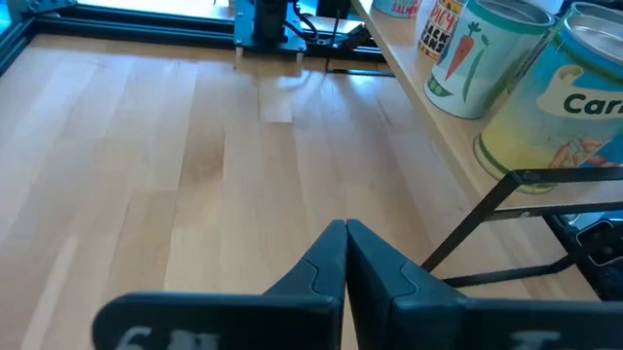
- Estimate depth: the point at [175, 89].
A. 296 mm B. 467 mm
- B
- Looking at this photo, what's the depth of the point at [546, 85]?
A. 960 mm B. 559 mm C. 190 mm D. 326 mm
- C
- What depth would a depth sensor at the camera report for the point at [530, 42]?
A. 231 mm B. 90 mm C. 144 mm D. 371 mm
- A
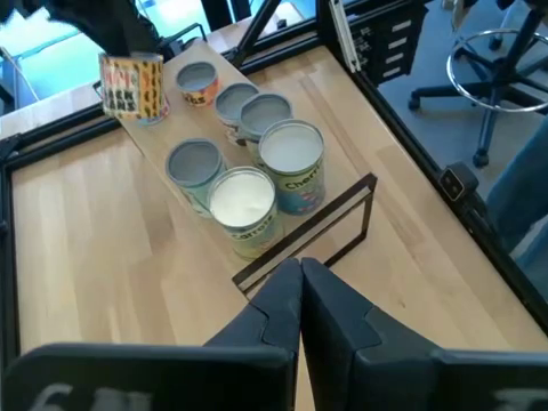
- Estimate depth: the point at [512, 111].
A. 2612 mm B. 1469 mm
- B
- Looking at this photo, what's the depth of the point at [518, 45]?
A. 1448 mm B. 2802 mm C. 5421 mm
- A
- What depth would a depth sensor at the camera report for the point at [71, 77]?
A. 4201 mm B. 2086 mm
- B
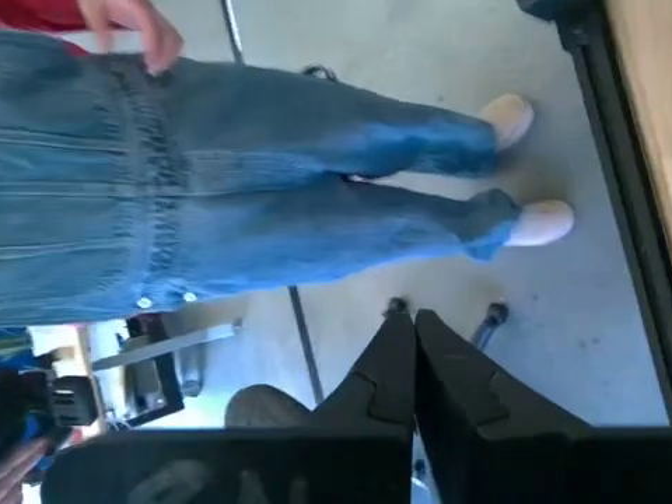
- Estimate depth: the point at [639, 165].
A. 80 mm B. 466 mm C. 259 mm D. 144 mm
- C
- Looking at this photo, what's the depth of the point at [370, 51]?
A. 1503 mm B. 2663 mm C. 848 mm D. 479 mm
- A
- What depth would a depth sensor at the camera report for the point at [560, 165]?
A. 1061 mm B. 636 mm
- A
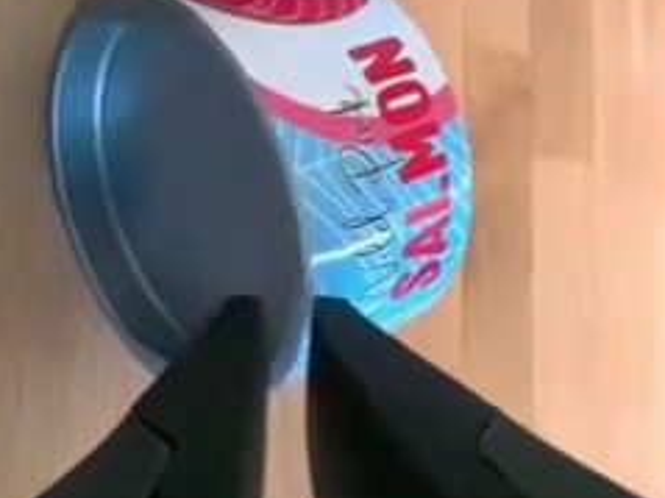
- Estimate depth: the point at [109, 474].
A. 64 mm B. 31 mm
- A
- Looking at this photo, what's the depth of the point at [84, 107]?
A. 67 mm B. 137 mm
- B
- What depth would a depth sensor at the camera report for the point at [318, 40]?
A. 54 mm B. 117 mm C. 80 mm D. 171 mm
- B
